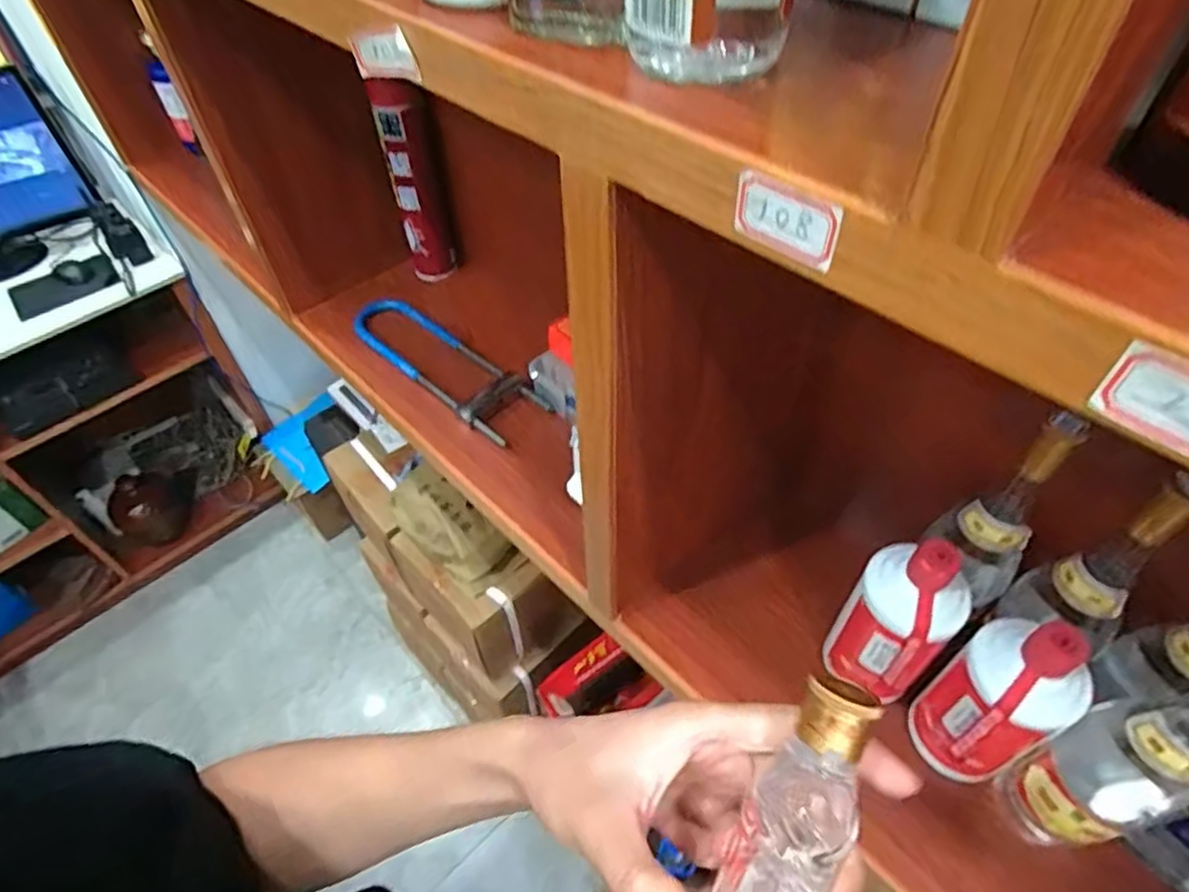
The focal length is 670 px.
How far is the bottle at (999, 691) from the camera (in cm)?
49.5
